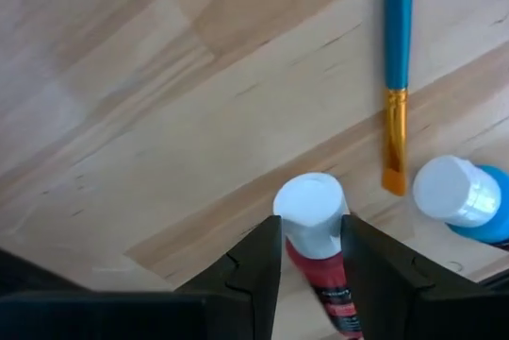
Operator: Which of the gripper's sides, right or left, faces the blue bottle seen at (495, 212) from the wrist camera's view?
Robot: right
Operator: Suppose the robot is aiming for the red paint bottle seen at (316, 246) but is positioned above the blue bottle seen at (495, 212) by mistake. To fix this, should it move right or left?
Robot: left
